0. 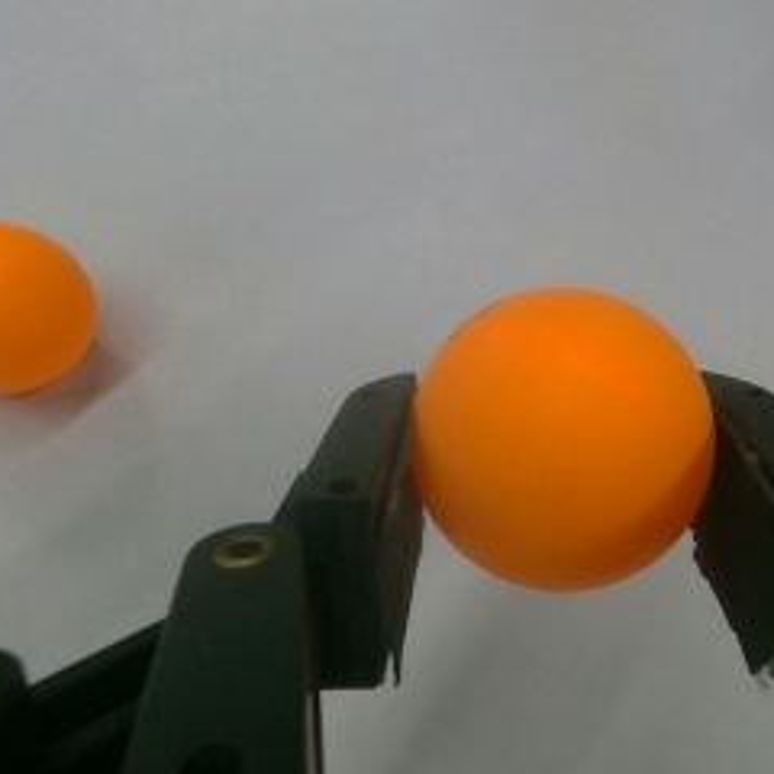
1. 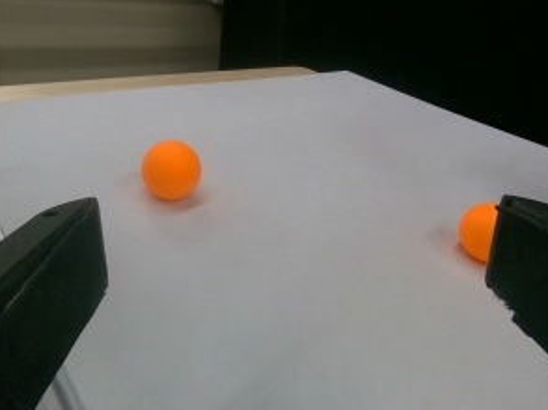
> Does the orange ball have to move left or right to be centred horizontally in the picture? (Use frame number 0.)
Left.
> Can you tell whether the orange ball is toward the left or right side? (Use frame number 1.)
Left.
